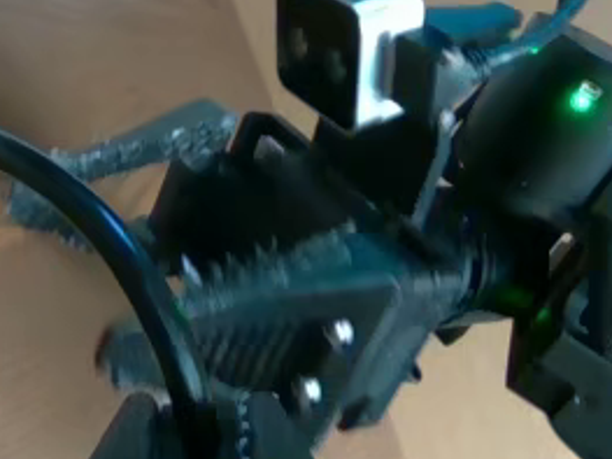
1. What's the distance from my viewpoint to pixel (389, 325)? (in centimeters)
The camera is 20.8cm from pixel (389, 325).
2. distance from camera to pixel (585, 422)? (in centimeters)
28.0cm or so.
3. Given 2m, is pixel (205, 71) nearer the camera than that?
Yes
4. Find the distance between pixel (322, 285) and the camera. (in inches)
Approximately 7.7in.
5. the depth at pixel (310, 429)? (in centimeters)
Roughly 21.3cm from the viewpoint.
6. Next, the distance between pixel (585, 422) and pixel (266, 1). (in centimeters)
Close to 83.0cm.
